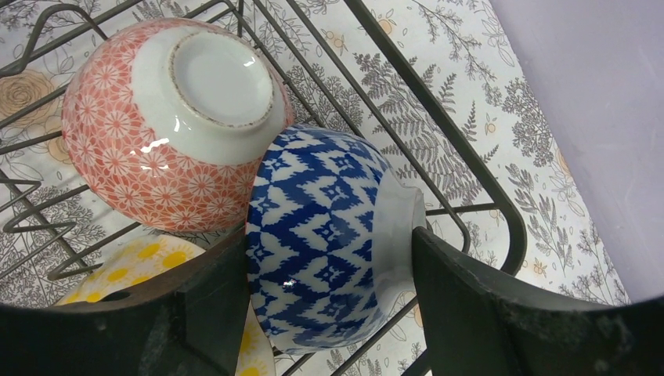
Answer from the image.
Which sits further from the lens, the blue-and-white bowl near column 329, row 227 or point column 424, row 67?
Answer:
Point column 424, row 67.
So which is further, the pinkish bowl near column 156, row 133 or point column 343, row 277?
Answer:
The pinkish bowl near column 156, row 133.
Is point column 226, row 251 nearer than 2.3 inches to the camera or not?
Answer:
Nope.
Need depth of point column 315, row 323 from the camera. No need to be exact.
Answer:
Around 5 inches.
distance from the blue-and-white bowl near column 329, row 227 to the pinkish bowl near column 156, row 133? No need to be exact.
Answer:
Around 3 inches.
Give me the range from the camera to point column 240, row 250. No need to be exact.
Answer:
Around 5 inches.
